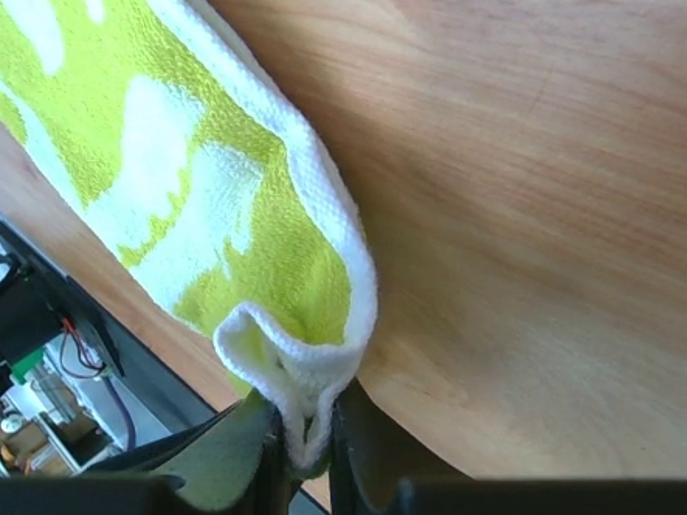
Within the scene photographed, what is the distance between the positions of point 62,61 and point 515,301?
0.148 meters

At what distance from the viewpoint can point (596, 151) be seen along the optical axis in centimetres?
8.7

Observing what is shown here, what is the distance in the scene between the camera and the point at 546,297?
0.110m

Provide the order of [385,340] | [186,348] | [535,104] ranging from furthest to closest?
[186,348] → [385,340] → [535,104]

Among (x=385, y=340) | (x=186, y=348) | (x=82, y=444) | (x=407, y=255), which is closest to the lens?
(x=407, y=255)

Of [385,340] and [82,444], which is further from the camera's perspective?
[82,444]

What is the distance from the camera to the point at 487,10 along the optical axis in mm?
87

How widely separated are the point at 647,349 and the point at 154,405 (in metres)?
0.430

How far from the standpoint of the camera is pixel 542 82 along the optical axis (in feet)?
0.287

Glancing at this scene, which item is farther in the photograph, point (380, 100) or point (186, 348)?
point (186, 348)

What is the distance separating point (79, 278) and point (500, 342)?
381 mm

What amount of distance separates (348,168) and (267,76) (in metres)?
0.026

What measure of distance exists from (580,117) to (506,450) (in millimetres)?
92

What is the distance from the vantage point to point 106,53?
0.520 ft

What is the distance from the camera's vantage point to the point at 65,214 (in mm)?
348

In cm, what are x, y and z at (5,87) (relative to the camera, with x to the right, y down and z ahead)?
(-12.3, -6.2, 21.4)

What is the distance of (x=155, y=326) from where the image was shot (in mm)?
343

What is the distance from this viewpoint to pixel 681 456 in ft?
0.352

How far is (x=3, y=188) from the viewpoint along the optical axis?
0.448 m

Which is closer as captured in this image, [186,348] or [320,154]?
[320,154]

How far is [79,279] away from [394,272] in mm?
362

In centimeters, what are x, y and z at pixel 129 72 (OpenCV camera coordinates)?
(-5.5, -4.8, 15.4)

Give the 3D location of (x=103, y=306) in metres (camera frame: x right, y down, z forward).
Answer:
(-0.177, 0.036, 0.432)
